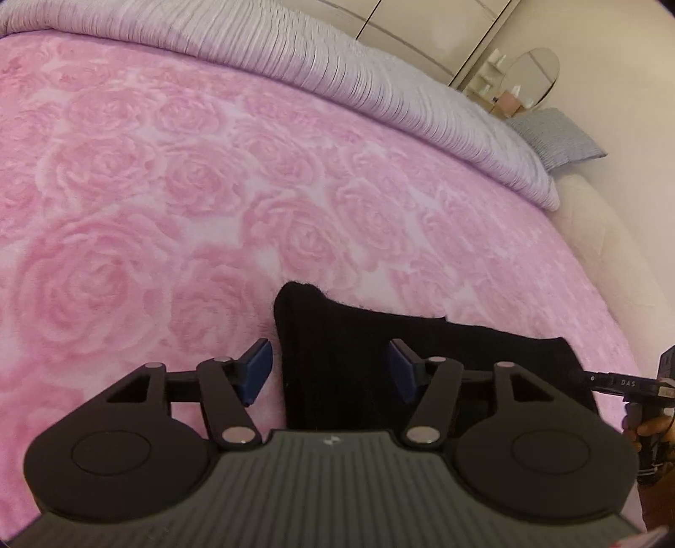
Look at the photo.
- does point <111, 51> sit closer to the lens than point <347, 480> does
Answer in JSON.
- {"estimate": false}
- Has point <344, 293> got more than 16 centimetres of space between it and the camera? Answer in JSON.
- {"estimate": true}
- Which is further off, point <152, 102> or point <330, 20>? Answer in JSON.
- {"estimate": "point <330, 20>"}
